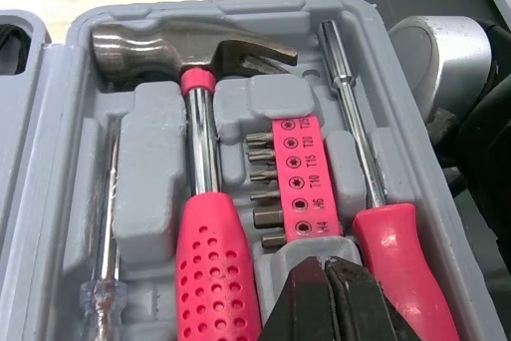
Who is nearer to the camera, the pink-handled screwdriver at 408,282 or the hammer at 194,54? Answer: The pink-handled screwdriver
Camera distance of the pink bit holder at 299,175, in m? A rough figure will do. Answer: Around 0.12 meters
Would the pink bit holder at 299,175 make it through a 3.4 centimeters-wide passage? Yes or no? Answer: Yes
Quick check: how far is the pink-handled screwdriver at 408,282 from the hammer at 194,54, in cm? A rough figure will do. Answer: Around 11 centimeters
